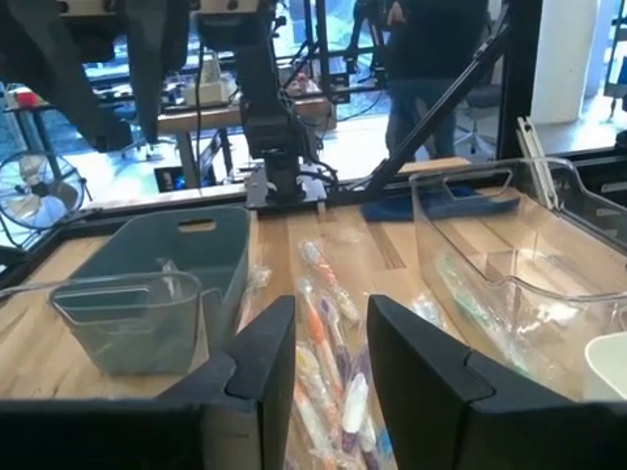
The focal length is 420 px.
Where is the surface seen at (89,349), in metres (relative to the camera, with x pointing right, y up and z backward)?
(-0.185, -0.095, -0.341)

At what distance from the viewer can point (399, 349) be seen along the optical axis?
3.22 inches

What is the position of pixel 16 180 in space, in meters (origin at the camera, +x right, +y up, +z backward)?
(-2.214, 0.404, -3.057)

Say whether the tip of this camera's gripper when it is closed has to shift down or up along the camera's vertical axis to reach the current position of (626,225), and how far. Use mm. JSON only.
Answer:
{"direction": "up", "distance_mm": 31}

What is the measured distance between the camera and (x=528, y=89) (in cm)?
63.0

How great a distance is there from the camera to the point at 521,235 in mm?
528

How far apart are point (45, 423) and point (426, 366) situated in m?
0.055

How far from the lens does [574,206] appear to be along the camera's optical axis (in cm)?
54.6

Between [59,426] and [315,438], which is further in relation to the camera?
[315,438]

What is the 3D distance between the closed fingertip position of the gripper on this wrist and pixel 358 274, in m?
0.375

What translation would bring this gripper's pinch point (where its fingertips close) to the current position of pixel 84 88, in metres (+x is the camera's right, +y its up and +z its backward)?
(-0.097, 0.078, -0.054)

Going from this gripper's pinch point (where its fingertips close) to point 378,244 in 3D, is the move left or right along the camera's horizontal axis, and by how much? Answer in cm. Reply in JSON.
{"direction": "right", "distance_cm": 7.6}

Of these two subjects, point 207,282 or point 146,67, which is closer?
point 146,67

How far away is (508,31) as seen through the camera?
597 millimetres

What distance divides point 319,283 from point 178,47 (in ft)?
1.015

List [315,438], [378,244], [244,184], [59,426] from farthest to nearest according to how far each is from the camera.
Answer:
1. [244,184]
2. [378,244]
3. [315,438]
4. [59,426]

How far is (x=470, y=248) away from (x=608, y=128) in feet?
12.541

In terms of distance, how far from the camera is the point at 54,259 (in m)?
0.596

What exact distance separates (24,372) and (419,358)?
427 millimetres

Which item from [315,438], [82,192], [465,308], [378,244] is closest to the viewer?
[315,438]

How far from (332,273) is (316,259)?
0.041 metres

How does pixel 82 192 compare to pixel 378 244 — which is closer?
pixel 378 244

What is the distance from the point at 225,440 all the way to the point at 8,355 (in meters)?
0.479

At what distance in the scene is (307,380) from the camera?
0.328 m

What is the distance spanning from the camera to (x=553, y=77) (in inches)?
135.90

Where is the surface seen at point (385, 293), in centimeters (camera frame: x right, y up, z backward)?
(7.5, -6.0, -44.1)

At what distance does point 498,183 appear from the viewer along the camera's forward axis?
0.663m
